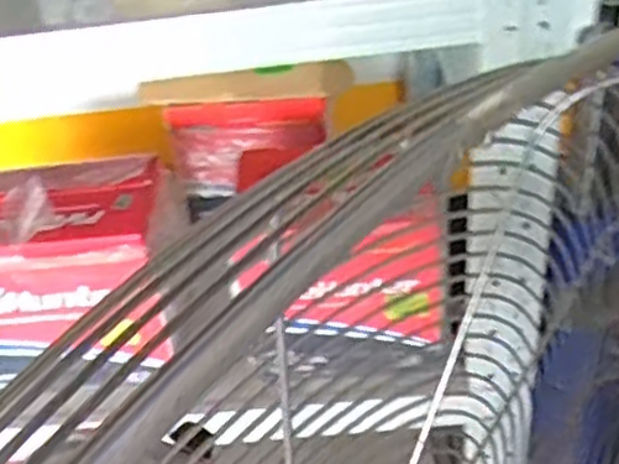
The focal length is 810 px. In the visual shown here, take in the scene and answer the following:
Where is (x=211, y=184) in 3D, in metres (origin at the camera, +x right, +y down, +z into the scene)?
(-0.148, -0.071, 1.216)

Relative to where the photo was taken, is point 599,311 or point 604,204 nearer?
point 604,204

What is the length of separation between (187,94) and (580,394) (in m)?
0.785

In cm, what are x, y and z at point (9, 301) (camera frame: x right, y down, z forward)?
(-36.4, 8.4, 96.0)

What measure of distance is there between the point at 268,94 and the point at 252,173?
0.157m

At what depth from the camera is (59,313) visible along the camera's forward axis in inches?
38.52

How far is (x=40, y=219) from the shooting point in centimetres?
93.4

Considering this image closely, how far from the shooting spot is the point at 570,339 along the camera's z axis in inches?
50.74

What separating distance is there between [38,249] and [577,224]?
29.19 inches

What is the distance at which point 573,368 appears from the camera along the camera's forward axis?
1313 millimetres

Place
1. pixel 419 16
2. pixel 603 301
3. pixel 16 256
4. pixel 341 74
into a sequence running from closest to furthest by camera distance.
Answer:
pixel 419 16
pixel 16 256
pixel 341 74
pixel 603 301

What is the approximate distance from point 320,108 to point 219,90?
5.67 inches

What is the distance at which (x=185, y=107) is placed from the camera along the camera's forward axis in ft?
3.781

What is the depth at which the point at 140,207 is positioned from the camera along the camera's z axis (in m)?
0.973

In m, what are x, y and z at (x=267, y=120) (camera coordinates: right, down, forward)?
(-0.060, -0.159, 1.150)

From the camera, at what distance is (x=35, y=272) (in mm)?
938

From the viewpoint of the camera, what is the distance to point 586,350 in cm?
129.0

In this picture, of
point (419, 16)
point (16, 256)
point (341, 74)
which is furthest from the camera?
point (341, 74)

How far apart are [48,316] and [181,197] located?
27.3cm

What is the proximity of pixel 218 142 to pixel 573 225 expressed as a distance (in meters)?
0.526

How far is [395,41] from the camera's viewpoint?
0.734 m

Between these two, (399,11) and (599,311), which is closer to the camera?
(399,11)

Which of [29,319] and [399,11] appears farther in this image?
[29,319]
